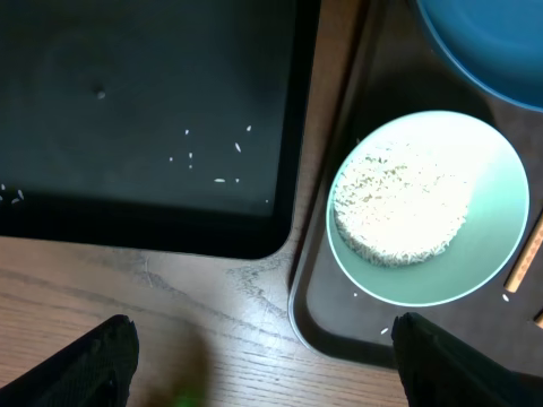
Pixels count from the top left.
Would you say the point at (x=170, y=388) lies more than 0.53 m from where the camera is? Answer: no
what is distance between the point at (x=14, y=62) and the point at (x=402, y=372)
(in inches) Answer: 11.0 in
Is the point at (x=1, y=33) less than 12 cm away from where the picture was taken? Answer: no
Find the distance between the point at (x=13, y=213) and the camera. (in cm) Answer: 25.6 cm
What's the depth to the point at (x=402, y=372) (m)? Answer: 0.093 m
